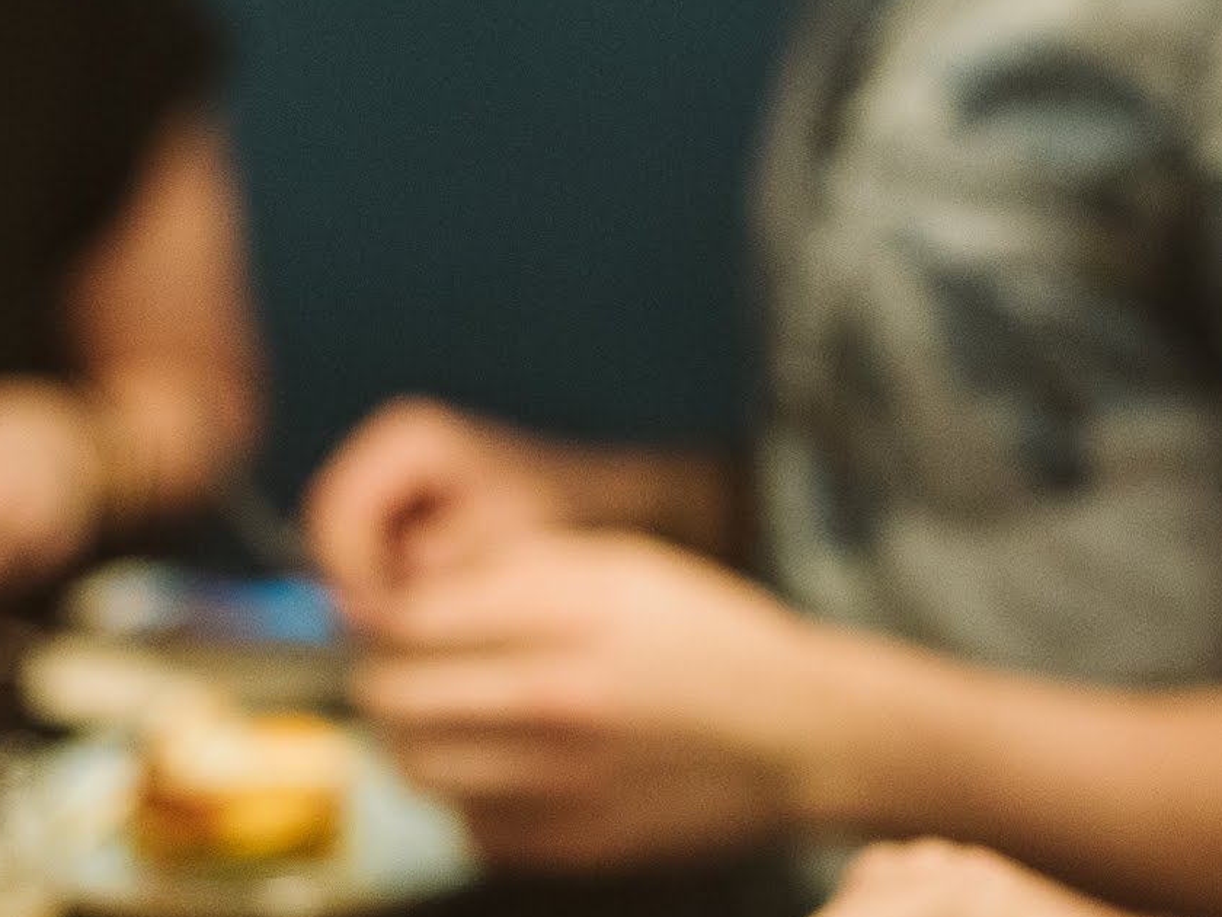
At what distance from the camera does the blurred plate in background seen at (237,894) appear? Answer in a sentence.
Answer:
In camera coordinates, the blurred plate in background seen at (237,894) has a depth of 1.32 metres.
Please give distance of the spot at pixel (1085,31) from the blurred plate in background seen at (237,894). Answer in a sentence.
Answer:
The spot at pixel (1085,31) and the blurred plate in background seen at (237,894) sit about 0.40 metres from each other.
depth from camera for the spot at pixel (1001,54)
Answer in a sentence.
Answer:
From the lens, the spot at pixel (1001,54) is about 1.33 metres away.
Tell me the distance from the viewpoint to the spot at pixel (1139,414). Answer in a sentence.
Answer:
The picture puts the spot at pixel (1139,414) at a depth of 1.34 metres.
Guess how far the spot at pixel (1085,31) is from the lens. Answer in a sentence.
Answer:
The z-distance from the camera to the spot at pixel (1085,31) is 1.30 metres.
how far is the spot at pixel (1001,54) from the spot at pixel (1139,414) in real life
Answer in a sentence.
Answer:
Between the spot at pixel (1139,414) and the spot at pixel (1001,54), the distance is 0.13 metres.
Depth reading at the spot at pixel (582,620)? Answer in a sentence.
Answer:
The distance between the lens and the spot at pixel (582,620) is 1.21 metres.
